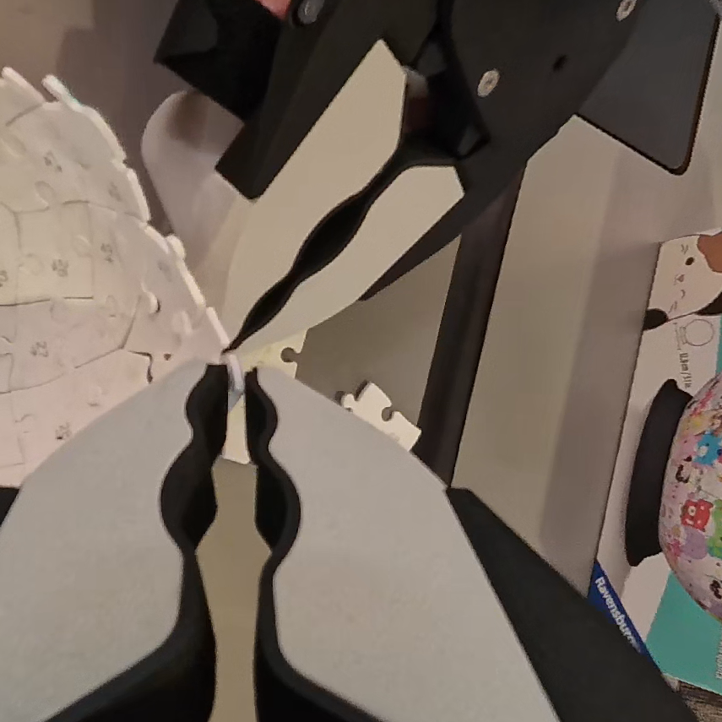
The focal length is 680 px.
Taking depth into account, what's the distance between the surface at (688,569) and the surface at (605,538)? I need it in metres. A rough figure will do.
0.04
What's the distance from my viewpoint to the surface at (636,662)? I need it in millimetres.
75
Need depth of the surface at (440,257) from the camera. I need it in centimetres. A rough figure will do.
29
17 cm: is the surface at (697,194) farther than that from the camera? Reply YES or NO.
YES
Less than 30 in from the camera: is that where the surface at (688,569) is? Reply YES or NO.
YES
